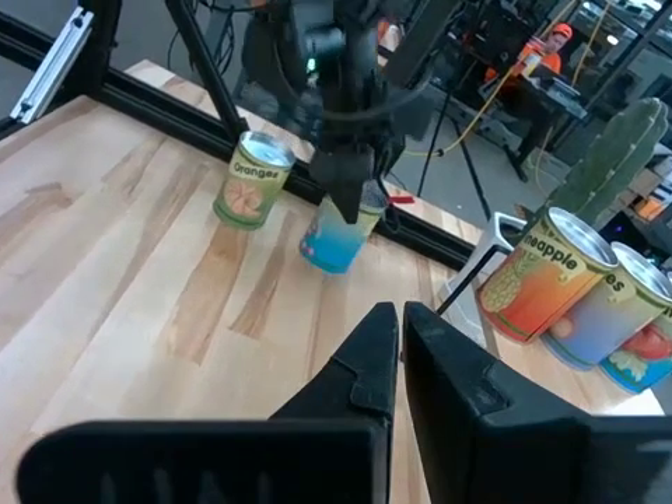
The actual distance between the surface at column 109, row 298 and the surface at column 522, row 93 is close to 436.4cm.
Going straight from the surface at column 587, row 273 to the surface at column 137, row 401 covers 35.3cm.
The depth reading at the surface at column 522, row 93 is 405.0cm.
